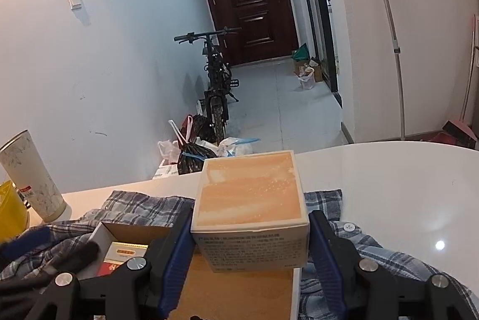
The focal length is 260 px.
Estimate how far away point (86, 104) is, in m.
1.020
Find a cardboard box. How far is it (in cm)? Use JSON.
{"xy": [249, 219], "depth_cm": 10.4}
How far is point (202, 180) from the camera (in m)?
0.125
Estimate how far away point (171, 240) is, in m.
0.089
